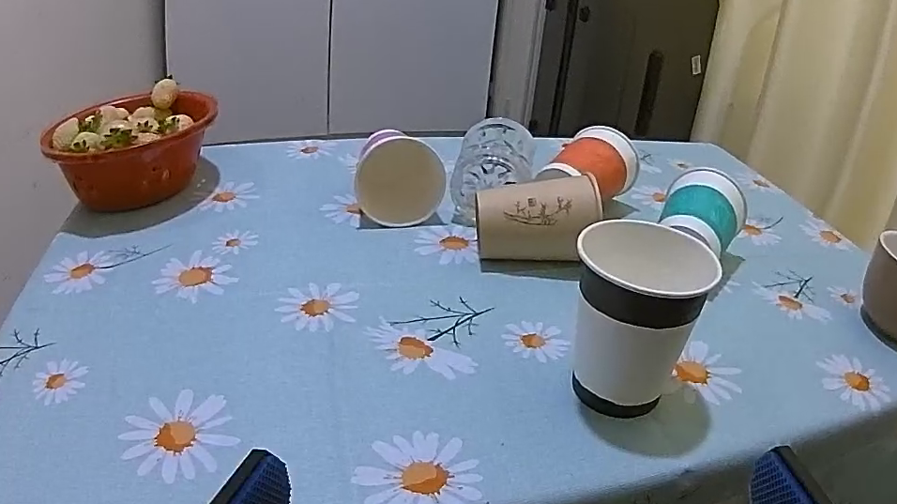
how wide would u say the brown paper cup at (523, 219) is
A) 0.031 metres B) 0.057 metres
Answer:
B
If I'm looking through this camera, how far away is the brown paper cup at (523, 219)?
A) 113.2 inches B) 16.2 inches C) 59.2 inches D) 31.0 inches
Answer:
B
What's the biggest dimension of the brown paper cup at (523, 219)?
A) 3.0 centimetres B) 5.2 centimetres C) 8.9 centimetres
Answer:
C
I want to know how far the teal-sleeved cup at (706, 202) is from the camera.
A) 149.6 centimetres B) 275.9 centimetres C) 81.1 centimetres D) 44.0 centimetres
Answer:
D
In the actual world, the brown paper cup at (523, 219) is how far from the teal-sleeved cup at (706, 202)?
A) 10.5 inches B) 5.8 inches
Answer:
B
